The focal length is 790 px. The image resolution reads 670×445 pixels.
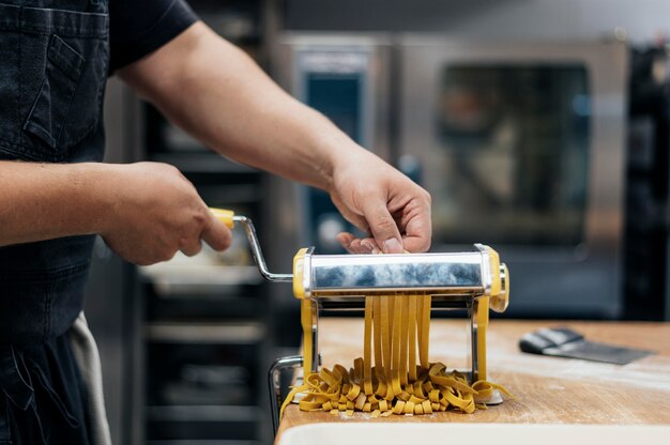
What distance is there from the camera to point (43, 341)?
100 centimetres

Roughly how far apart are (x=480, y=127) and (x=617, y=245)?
1.89 feet

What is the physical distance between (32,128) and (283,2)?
1.82 metres

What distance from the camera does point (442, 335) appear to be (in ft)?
4.39

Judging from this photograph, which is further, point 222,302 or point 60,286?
point 222,302

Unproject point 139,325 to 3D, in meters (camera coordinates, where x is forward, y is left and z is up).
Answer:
(2.66, 0.66, -0.35)

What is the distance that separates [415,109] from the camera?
2486 millimetres

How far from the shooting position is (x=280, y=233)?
254 cm

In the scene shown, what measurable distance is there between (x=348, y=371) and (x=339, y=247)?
1.50m

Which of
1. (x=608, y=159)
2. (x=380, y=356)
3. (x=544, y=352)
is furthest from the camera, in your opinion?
(x=608, y=159)

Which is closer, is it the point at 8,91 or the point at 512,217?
the point at 8,91

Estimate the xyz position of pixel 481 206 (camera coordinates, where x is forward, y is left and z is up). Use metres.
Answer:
(2.52, -0.47, 0.05)

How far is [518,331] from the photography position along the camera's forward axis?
1.40 m

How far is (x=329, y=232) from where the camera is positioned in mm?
2502

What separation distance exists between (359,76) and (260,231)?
2.08 feet

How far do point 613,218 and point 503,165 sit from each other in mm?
387

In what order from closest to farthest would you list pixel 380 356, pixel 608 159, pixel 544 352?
1. pixel 380 356
2. pixel 544 352
3. pixel 608 159

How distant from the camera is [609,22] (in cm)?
301

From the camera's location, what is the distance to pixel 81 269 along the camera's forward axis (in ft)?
3.53

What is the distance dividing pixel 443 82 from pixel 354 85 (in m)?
0.28

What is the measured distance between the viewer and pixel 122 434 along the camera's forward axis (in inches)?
104

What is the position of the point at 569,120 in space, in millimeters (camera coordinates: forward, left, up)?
(2480, -739, 322)

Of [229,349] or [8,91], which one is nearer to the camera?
[8,91]
